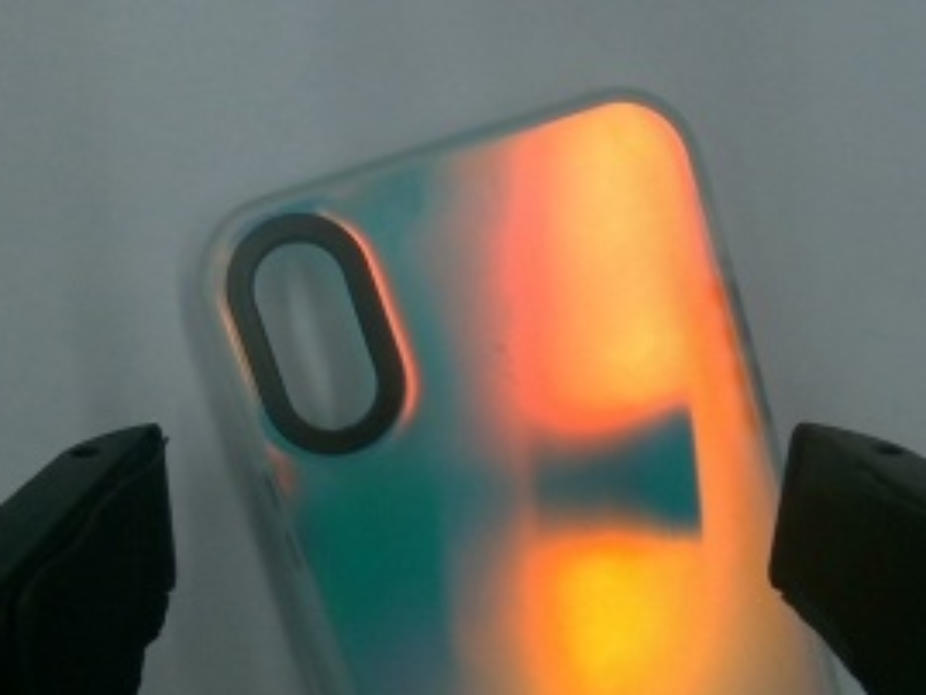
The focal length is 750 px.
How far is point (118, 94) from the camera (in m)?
0.11
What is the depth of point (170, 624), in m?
0.12
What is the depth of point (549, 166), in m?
0.12
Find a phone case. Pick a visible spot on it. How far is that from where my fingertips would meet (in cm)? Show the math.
Where the fingertips would meet: pixel (463, 456), depth ≈ 11.2 cm
Phone case: pixel (569, 672), depth ≈ 12.6 cm
Forward = object depth - fingertip depth = 12.6 - 11.2 = 1.4 cm
Right of the fingertips ≈ 1.9 cm
Down from the fingertips ≈ 3.7 cm
Total distance = √(forward² + right² + down²) = √(1.4² + 1.9² + 3.7²) = 4.4 cm
